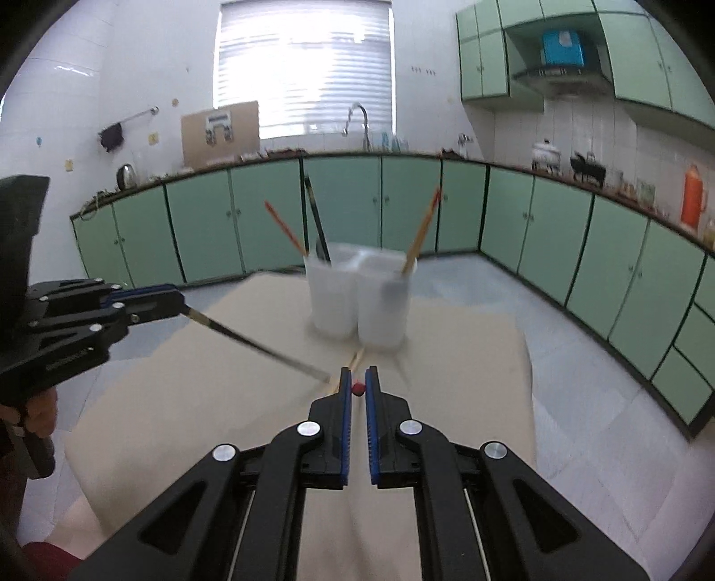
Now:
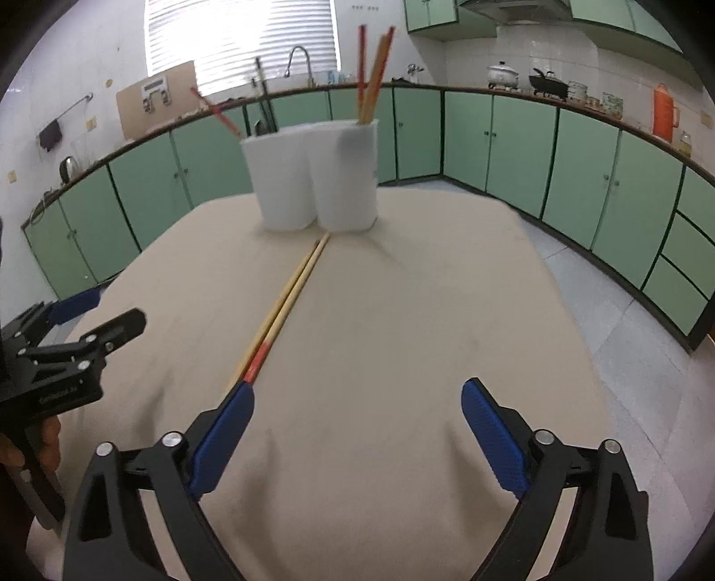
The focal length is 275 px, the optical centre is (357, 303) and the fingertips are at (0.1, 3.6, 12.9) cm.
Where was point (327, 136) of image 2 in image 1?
[373, 281]
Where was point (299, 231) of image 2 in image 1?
[342, 340]
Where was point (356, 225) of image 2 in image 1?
[387, 346]
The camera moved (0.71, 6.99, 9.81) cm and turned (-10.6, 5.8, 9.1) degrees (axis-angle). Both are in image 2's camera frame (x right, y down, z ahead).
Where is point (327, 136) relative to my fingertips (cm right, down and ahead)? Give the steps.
Match in image 1: (373, 281)
Lens distortion: too large to triangulate
Estimated depth ≈ 22.6 cm
Right of the camera ≈ -2.8 cm
Down from the camera ≈ -15.9 cm
From the fingertips = (right, down, depth) − fingertips = (-2.8, -15.9, 22.6) − (0.1, 3.6, 12.9) = (-2.9, -19.5, 9.7) cm
Between the fingers? no
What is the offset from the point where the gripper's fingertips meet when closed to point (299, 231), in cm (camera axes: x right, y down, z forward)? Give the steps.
Match in image 1: (342, 340)
Lens distortion: small
Without the rotation = (342, 340) rotated by (10.6, -5.8, -9.1) degrees = (316, 293)
Shift in y = 293 − 231 = 62 px
Pixels from centre = 293 − 303 = -10 px
Depth = (focal length × move down − pixels from centre × move ahead) ÷ shift = (275 × 6.99 − (-10) × 9.81) ÷ 62 = (1922.25 − (-98.1)) ÷ 62 = 2020.35 ÷ 62 = 32.6 cm
Right of the camera ≈ -7.1 cm
Down from the camera ≈ -8.9 cm
From the fingertips = (right, down, depth) − fingertips = (-7.1, -8.9, 32.6) − (0.1, 3.6, 12.9) = (-7.2, -12.5, 19.7) cm
Between the fingers? no
